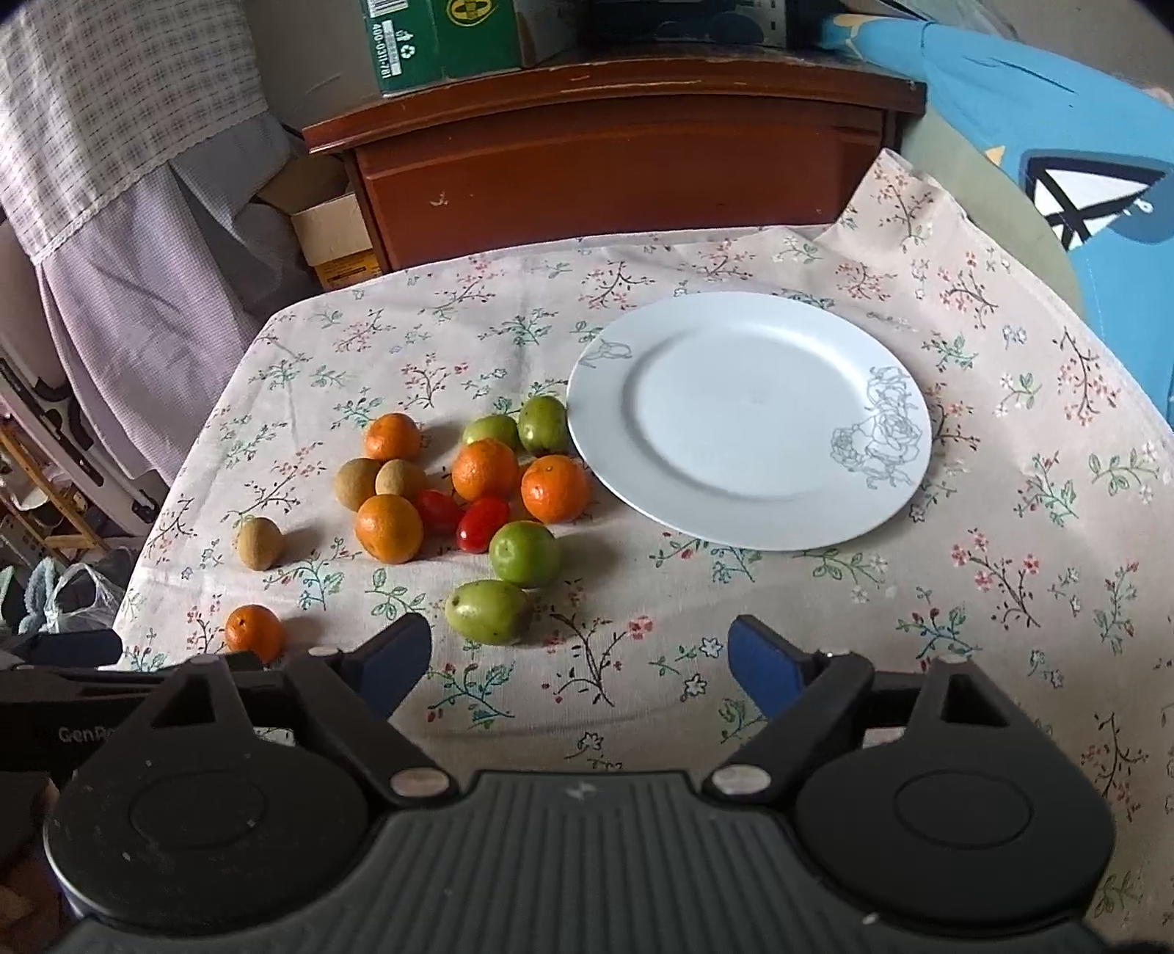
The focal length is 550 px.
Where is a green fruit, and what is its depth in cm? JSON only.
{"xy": [487, 610], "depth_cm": 21.0}
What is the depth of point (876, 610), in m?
0.209
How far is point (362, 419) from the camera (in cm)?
33.5
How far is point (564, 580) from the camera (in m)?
0.242
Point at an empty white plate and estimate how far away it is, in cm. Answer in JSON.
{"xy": [748, 418], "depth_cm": 28.6}
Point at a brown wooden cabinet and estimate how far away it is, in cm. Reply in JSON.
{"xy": [608, 169], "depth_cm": 37.5}
